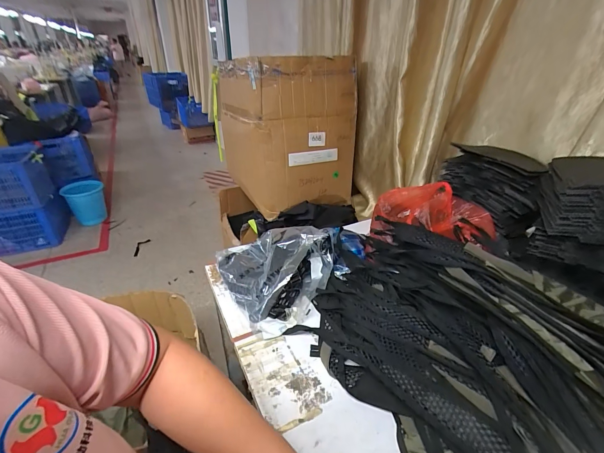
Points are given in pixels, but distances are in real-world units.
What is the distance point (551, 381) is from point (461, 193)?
0.51 m

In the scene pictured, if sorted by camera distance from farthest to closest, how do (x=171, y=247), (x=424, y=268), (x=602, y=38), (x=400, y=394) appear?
(x=171, y=247)
(x=602, y=38)
(x=424, y=268)
(x=400, y=394)

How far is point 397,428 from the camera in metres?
0.45

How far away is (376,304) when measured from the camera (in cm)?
54.8

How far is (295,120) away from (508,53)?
0.64m

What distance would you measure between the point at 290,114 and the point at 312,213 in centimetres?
35.7

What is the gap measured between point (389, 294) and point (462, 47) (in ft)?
2.53

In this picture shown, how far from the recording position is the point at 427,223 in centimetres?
69.0

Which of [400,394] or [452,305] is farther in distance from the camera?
[452,305]

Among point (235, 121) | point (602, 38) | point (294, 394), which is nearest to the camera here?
point (294, 394)

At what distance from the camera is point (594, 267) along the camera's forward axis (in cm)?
60.2

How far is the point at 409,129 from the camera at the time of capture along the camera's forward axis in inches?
42.68

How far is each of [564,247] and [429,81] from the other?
2.275ft

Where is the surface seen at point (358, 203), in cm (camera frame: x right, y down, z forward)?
(26.2, -10.5, 138.7)

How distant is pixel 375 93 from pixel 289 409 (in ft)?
3.77

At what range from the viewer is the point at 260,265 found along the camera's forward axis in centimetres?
69.0

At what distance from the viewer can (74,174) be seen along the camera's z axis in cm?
219.0

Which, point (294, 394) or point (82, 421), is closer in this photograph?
point (82, 421)

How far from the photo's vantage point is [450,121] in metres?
0.97

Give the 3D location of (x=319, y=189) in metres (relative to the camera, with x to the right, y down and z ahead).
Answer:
(0.070, -0.147, 1.208)

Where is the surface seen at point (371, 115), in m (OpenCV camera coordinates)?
(0.290, -0.463, 1.257)

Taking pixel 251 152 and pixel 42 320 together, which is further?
pixel 251 152

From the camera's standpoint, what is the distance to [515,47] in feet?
2.51
